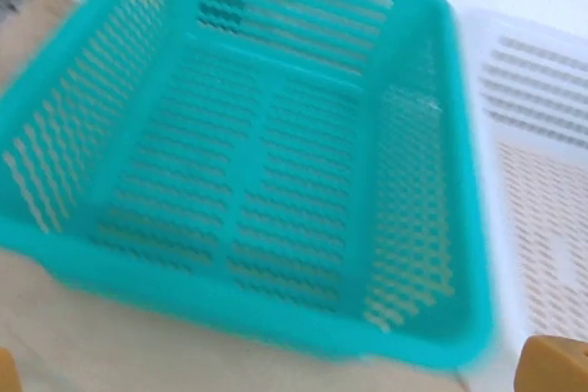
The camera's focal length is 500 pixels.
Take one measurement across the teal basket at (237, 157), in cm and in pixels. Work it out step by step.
Physical span ~ 26.6 cm
Edges: (24, 69), (483, 199)
Span in pixels = sqrt((483 - 24)**2 + (199 - 69)**2) = 477 px
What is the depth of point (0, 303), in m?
0.293
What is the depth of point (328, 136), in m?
0.442
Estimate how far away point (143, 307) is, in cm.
30.7
